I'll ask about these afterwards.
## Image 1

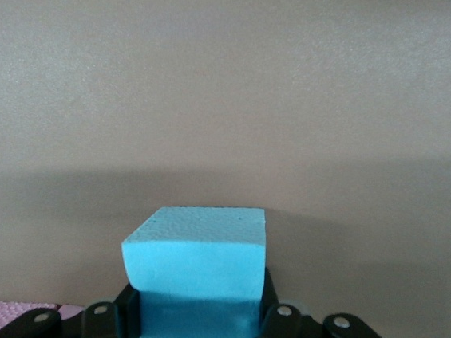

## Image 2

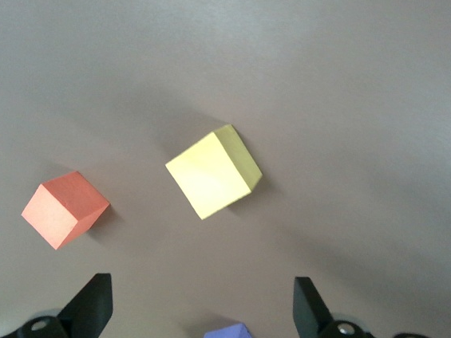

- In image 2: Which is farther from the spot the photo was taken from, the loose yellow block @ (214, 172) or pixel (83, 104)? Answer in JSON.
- {"value": "pixel (83, 104)"}
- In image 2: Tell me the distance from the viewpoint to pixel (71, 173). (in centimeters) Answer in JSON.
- {"value_cm": 39.1}
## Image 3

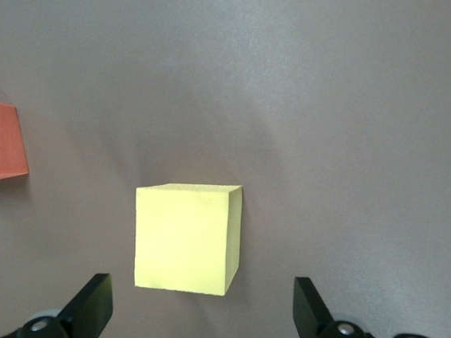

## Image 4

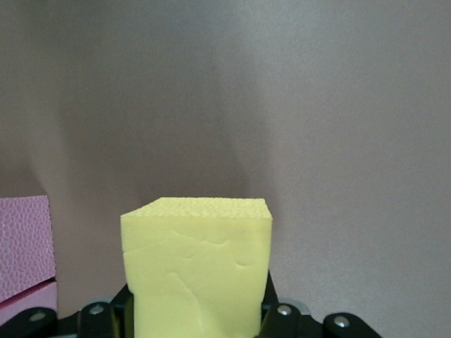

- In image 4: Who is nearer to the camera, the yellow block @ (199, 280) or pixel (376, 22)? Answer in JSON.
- {"value": "yellow block @ (199, 280)"}
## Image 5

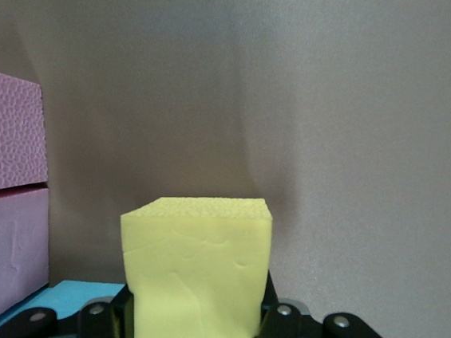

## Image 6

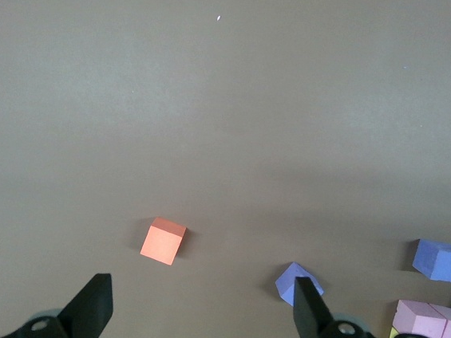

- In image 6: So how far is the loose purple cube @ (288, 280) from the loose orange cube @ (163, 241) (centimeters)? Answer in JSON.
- {"value_cm": 25.1}
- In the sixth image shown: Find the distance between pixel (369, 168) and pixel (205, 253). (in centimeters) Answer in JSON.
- {"value_cm": 36.8}
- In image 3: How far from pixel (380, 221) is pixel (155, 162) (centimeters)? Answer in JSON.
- {"value_cm": 17.8}
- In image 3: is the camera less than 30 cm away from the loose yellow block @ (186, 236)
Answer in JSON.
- {"value": true}
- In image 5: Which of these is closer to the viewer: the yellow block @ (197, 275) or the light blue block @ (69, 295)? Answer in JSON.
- {"value": "yellow block"}
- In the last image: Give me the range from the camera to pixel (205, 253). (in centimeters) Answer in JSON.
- {"value_cm": 62.7}
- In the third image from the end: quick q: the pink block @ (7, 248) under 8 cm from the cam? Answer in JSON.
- {"value": false}
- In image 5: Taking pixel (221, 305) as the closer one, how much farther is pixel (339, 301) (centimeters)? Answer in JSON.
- {"value_cm": 6.5}
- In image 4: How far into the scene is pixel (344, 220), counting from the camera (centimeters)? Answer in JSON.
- {"value_cm": 20.7}
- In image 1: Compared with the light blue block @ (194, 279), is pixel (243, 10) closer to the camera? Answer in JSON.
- {"value": false}
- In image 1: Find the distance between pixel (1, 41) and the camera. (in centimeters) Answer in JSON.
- {"value_cm": 17.3}
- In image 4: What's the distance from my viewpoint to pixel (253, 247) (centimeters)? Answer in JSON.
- {"value_cm": 11.7}
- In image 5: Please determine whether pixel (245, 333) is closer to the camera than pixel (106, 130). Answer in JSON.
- {"value": true}
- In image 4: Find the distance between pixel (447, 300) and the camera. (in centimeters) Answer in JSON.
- {"value_cm": 19.9}
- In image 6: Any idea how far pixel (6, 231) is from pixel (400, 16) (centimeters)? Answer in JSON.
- {"value_cm": 86.5}
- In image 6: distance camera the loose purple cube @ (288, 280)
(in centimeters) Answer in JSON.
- {"value_cm": 59.7}
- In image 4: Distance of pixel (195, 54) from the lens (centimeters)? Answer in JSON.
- {"value_cm": 22.0}
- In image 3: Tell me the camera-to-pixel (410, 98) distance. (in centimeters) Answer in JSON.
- {"value_cm": 21.9}
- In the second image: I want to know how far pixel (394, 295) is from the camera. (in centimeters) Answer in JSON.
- {"value_cm": 32.7}
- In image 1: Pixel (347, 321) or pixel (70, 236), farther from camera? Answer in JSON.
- {"value": "pixel (70, 236)"}
